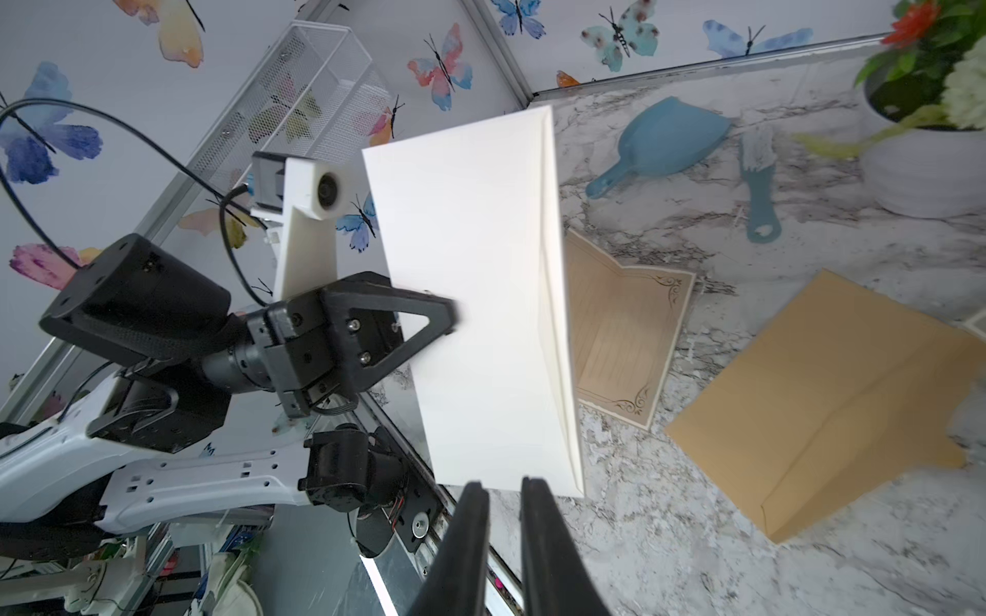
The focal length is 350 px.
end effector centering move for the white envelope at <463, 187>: left: 17 millimetres; up: 61 millimetres
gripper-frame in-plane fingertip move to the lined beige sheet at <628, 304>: right: 168 millimetres; down: 109 millimetres
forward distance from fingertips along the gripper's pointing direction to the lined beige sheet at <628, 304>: 338 millimetres
